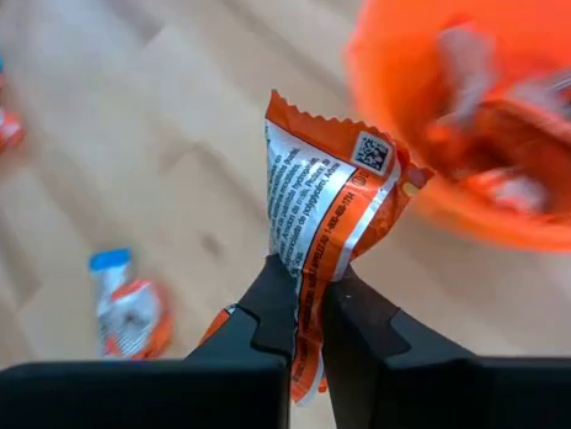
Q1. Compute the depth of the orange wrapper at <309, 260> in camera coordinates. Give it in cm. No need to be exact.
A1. about 9 centimeters

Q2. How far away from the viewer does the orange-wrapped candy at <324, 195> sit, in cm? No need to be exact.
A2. about 9 centimeters

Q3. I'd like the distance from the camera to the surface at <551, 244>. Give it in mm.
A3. about 139 millimeters

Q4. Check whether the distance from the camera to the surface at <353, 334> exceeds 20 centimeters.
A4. no

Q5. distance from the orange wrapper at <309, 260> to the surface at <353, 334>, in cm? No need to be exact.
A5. about 2 centimeters

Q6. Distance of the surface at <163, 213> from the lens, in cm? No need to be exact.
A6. about 30 centimeters

